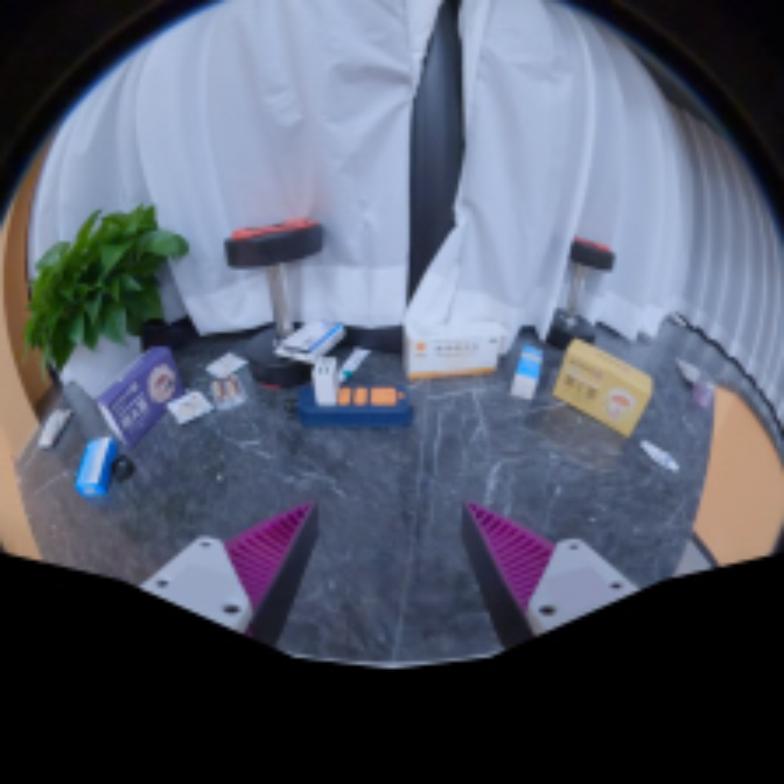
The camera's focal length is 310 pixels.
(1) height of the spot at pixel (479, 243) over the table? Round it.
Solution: about 23 centimeters
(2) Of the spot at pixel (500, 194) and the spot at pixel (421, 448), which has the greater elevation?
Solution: the spot at pixel (500, 194)
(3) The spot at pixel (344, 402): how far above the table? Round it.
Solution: about 3 centimeters
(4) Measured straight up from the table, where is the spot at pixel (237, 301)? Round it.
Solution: about 11 centimeters
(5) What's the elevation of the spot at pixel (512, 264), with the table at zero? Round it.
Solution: about 20 centimeters
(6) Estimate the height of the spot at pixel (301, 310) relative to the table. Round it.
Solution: about 9 centimeters
